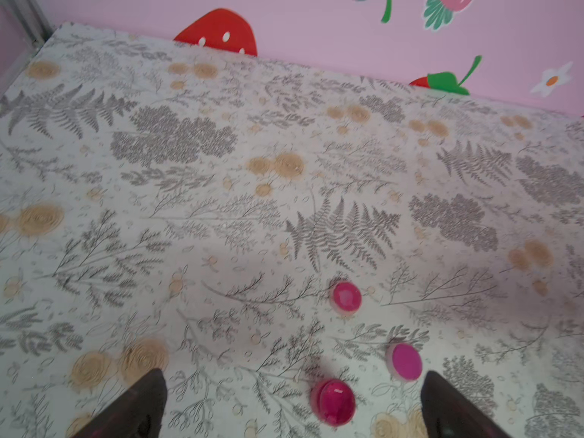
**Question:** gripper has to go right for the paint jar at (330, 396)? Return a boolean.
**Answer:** True

